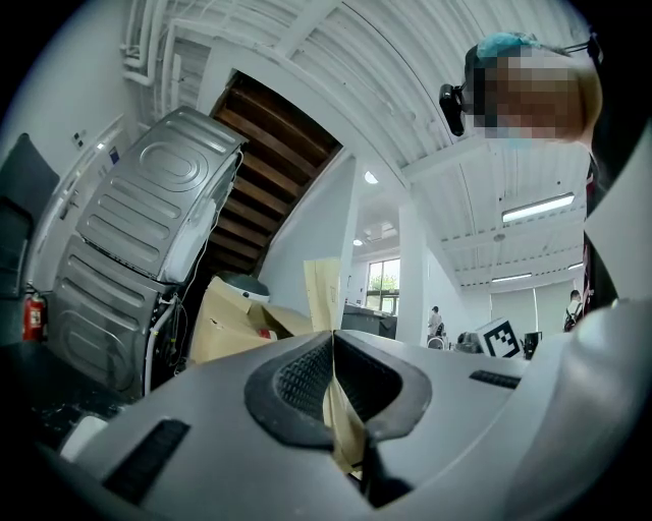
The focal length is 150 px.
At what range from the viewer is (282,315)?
0.737 m

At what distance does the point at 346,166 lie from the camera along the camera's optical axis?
4.660 feet

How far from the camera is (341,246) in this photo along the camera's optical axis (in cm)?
97.9

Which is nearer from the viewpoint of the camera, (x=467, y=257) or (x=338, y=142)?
(x=338, y=142)

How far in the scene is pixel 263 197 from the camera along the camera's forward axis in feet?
5.146

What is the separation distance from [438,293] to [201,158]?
269.33 inches

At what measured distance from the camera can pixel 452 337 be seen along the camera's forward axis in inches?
162.04

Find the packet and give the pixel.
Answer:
(324, 289)

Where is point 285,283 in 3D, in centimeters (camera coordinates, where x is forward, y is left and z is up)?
(141.0, 39.3, -23.8)

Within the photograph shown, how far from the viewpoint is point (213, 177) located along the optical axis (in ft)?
1.883

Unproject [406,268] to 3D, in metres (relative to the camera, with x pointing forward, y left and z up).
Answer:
(1.448, -0.801, -0.100)

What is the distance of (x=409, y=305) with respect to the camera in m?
1.287

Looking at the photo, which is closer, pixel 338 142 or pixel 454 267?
pixel 338 142

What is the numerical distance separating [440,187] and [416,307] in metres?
1.564

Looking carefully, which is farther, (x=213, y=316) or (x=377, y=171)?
(x=377, y=171)

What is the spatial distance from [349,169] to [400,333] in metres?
1.601

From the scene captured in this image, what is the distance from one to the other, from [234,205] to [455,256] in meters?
4.340

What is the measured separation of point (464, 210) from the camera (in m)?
1.797
